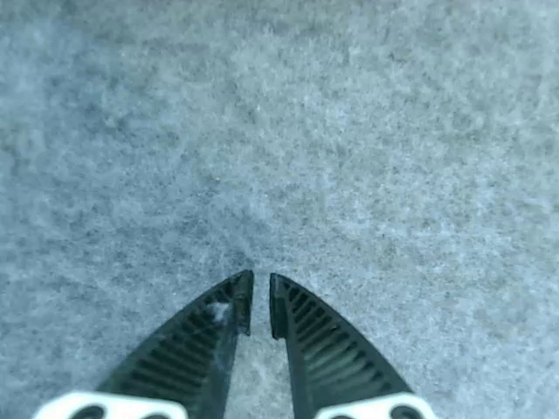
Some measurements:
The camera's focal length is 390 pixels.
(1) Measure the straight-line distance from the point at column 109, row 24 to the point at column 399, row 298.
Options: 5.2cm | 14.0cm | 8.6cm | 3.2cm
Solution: 14.0cm
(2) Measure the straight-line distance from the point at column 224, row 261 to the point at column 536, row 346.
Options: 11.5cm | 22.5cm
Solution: 11.5cm
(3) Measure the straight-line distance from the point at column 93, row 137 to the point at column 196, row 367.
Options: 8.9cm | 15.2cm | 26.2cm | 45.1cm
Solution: 8.9cm
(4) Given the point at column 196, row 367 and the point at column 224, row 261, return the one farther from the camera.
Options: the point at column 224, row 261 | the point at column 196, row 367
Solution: the point at column 224, row 261
